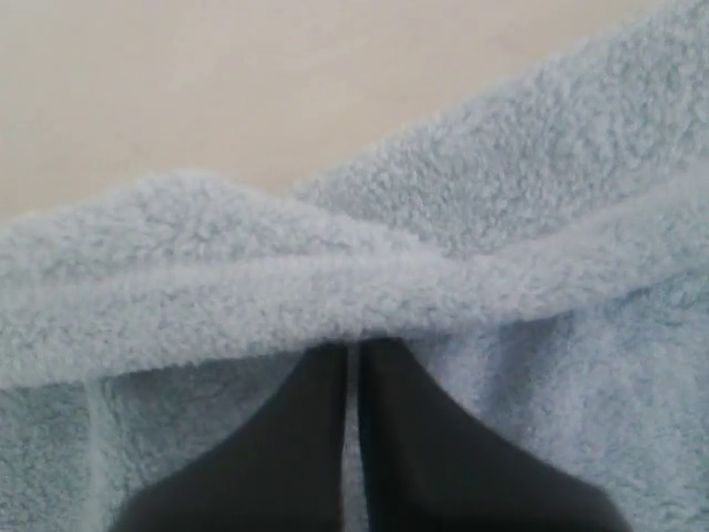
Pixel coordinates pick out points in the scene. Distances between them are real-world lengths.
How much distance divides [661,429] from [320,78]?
0.117 meters

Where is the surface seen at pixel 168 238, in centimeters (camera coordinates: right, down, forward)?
(-4.0, -0.1, 11.8)

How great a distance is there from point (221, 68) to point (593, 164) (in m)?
0.100

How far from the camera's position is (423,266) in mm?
121

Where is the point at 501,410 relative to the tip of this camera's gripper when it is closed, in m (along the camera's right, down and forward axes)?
(0.032, 0.006, 0.003)

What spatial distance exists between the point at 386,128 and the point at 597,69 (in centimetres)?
5.2

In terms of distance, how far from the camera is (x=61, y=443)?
0.133 meters

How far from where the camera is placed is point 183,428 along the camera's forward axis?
0.405ft

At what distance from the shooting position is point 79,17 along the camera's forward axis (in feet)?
0.528

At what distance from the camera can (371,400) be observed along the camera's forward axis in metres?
0.093

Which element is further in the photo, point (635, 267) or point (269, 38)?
point (269, 38)

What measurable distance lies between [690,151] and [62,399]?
160mm

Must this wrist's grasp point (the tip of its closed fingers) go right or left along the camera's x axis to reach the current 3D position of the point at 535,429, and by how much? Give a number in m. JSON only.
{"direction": "right", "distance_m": 0.038}

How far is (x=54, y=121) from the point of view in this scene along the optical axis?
0.508 ft

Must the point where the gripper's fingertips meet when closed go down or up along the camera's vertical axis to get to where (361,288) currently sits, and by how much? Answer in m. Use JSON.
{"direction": "up", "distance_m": 0.022}

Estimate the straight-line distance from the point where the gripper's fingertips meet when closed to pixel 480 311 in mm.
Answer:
31

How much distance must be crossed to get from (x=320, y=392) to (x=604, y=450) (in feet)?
0.237

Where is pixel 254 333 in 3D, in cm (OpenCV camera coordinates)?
(-2.0, 1.9, 11.4)

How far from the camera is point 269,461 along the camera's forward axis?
6.4cm

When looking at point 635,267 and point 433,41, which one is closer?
point 635,267

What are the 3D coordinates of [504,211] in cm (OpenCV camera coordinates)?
(3.6, -0.7, 12.8)

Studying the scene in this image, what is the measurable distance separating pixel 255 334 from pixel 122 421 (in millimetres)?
39

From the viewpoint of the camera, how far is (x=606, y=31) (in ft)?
0.434

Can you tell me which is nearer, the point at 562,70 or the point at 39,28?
the point at 562,70

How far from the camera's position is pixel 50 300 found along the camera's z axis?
0.116 meters
